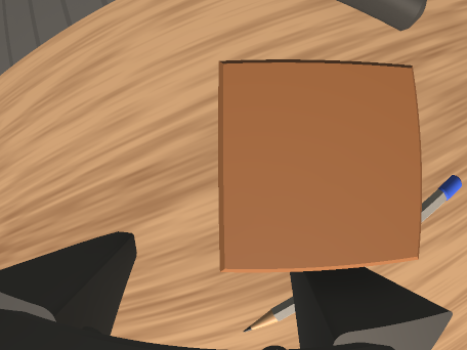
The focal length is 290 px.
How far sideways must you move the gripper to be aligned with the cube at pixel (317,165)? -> Best guess: 30mm to the right.
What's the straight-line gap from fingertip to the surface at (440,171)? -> About 107mm.
